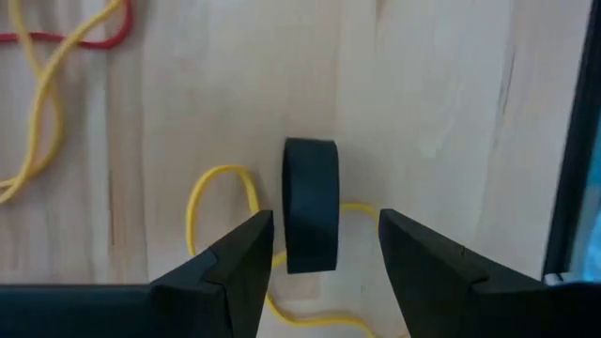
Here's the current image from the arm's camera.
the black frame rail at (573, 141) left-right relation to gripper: right
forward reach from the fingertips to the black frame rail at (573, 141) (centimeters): 7.1
